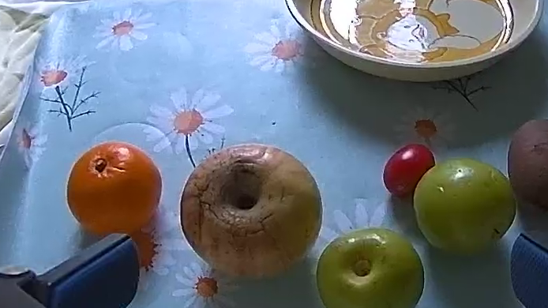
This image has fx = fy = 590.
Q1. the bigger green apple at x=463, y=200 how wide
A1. 2.1 in

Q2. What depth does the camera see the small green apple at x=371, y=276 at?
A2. 10.5 in

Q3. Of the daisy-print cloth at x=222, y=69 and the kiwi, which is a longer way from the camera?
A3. The daisy-print cloth

